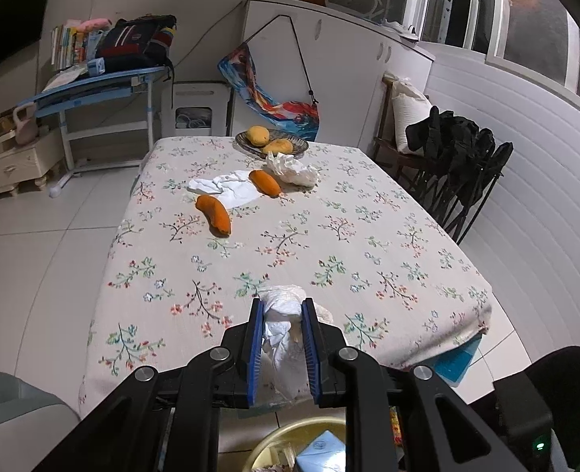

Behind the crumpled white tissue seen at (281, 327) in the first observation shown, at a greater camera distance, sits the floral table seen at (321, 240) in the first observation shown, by 18.9 cm.
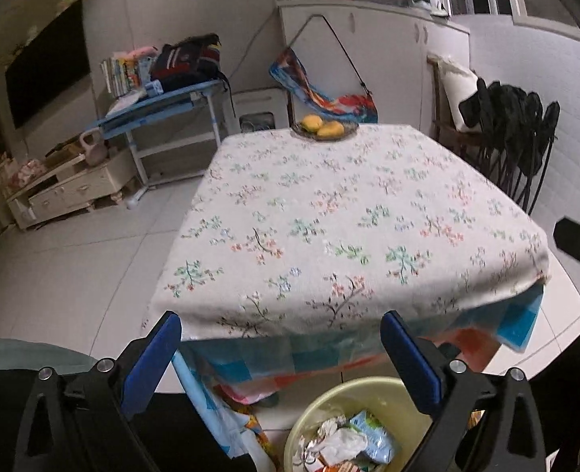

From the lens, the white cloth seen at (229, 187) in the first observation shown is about 33.8 cm away.
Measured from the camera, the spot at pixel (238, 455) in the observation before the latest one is 36.0 cm away.
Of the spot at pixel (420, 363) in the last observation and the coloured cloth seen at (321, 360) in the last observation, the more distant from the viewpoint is the coloured cloth seen at (321, 360) in the last observation.
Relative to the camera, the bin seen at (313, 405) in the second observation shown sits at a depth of 25.9 cm.
